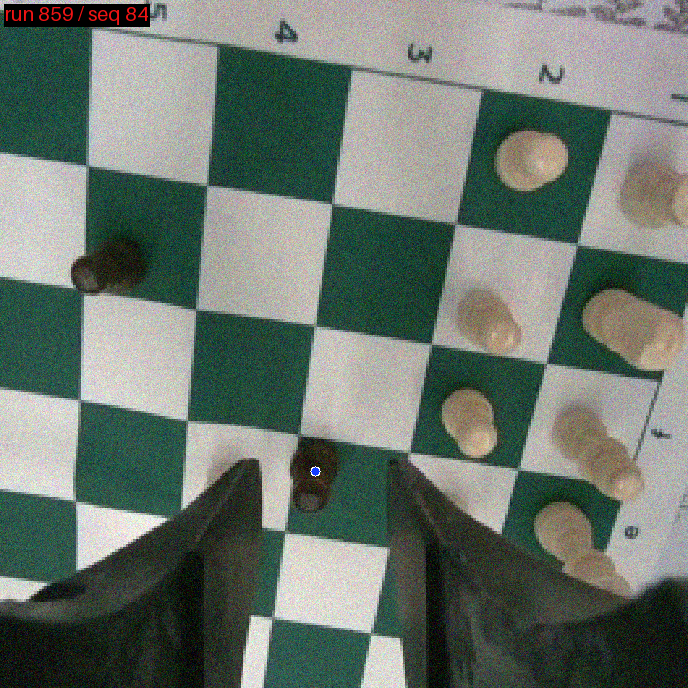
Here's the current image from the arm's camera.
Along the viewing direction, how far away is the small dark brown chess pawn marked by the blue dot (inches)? 7.7
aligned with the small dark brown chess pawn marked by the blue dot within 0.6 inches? No.
